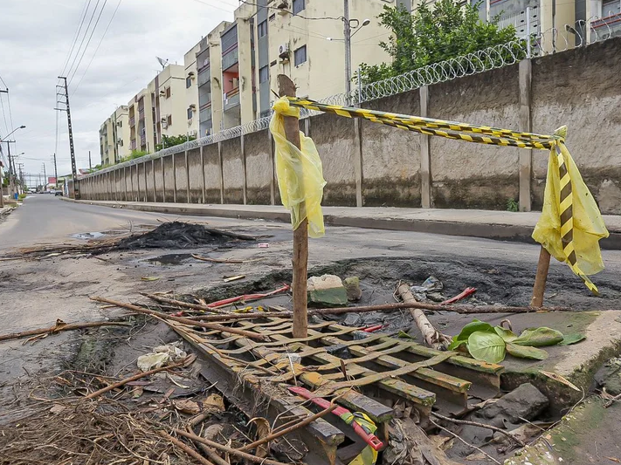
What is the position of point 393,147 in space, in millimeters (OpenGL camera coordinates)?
(2108, 2135, -11624)

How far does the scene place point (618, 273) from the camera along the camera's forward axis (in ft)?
12.2

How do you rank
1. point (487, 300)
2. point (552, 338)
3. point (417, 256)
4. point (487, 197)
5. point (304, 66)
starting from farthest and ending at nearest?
1. point (304, 66)
2. point (487, 197)
3. point (417, 256)
4. point (487, 300)
5. point (552, 338)

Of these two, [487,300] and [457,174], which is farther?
[457,174]

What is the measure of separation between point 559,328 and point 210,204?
21.9 metres

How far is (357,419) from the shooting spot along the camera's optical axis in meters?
1.62

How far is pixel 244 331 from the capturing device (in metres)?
2.66

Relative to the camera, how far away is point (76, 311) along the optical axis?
11.2 ft

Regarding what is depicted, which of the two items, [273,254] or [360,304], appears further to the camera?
[273,254]

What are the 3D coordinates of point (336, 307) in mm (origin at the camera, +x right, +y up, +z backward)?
(192, -531, -3303)

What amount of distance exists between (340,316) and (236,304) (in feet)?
2.86

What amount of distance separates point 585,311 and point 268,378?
6.20 ft

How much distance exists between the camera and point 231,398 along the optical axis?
2.10 meters

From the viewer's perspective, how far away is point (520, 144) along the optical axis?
2703 mm

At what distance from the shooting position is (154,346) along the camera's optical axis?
9.37ft

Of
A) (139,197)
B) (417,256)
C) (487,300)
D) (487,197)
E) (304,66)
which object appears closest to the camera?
(487,300)

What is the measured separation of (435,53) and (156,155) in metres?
21.8

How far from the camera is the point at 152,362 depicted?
8.36 feet

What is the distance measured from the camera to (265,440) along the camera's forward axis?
1622 millimetres

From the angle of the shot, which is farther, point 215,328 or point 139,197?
point 139,197

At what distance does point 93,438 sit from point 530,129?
883cm

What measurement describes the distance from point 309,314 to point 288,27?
26.0 meters

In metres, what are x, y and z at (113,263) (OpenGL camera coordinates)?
(-2.30, -0.37, -5.71)
